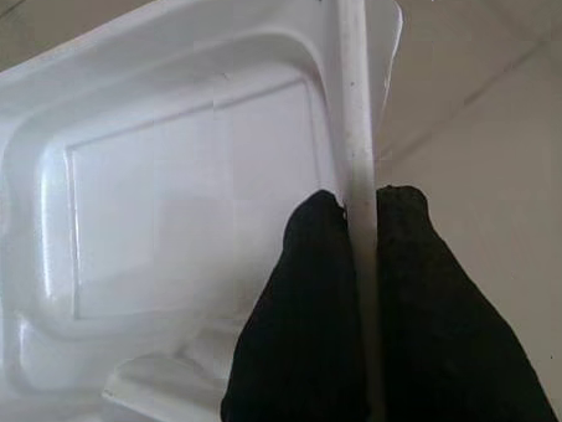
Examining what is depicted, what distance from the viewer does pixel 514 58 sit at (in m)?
0.643

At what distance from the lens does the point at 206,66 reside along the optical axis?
6.01 inches

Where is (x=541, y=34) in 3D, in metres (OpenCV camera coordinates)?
(0.358, -0.243, 0.648)

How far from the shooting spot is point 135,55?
0.151 metres

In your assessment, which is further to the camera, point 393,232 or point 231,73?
point 231,73

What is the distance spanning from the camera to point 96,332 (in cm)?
19.0

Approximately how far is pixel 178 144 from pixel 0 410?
0.114m

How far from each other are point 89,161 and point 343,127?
134mm

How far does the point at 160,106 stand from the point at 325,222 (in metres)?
0.112

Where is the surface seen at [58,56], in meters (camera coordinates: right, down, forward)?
(-0.070, -0.049, 0.159)

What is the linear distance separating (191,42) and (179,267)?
0.072 meters

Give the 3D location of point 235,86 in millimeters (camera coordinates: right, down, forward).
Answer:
(-14, -39, 157)

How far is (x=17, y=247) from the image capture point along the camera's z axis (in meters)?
0.203

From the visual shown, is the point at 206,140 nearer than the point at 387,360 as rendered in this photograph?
No

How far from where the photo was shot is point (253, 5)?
0.417ft

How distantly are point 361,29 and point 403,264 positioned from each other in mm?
51

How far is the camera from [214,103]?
0.162 metres

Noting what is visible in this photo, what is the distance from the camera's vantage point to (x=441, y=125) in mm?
638

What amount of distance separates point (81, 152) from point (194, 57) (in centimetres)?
7.5

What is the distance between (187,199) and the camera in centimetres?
16.7

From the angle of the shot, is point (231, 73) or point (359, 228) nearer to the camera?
point (359, 228)
